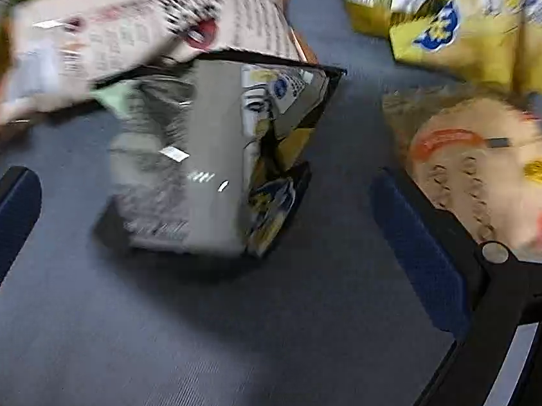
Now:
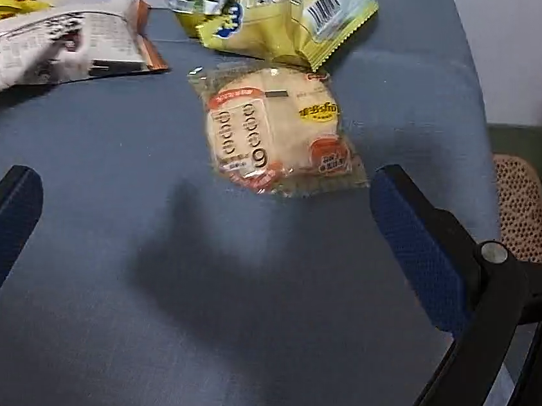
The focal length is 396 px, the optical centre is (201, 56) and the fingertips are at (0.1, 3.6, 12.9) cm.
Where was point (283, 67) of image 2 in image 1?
[494, 98]
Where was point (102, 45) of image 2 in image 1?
[251, 44]
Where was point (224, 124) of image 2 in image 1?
[441, 186]
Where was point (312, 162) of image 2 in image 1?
[537, 240]
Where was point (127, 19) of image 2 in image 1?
[276, 3]
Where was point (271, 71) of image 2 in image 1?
[483, 104]
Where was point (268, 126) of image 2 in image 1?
[493, 191]
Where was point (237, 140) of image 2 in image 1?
[460, 211]
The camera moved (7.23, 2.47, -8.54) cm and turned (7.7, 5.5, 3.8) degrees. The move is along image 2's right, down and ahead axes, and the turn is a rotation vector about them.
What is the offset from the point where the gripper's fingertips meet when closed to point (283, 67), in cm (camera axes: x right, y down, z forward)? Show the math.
Match in image 1: (494, 98)
Lens distortion: too large to triangulate
Depth by eye: about 24.1 cm
Right of the camera = (x - centre x) * depth / focal length = (283 - 201) * 24.1 / 396 = 5.0 cm
Down from the camera = (y - centre y) * depth / focal length = (67 - 56) * 24.1 / 396 = 0.7 cm
From the fingertips = (right, down, depth) - fingertips = (5.0, 0.7, 24.1) - (0.1, 3.6, 12.9) = (4.9, -2.9, 11.2) cm
Would closing now pinch that exact spot? no
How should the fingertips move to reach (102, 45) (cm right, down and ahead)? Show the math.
Match in image 1: (251, 44)
Lens distortion: small
Without the rotation = (251, 44) rotated by (-7.7, -5.5, -3.8) degrees = (214, 95)
Disparity in x = 214 - 102 = 112 px
Pixels from centre = 214 - 201 = 13 px
Depth = (focal length * move right - pixels from centre * move ahead) / disparity = (396 * 7.23 - 13 * (-8.54)) / 112 = (2863.08 - (-111.02)) / 112 = 2974.1 / 112 = 26.6 cm
Right of the camera: about -6.8 cm
Down from the camera: about -0.8 cm
From the fingertips = (right, down, depth) - fingertips = (-6.8, -0.8, 26.6) - (0.1, 3.6, 12.9) = (-6.9, -4.4, 13.7) cm
Would closing now pinch that exact spot? no
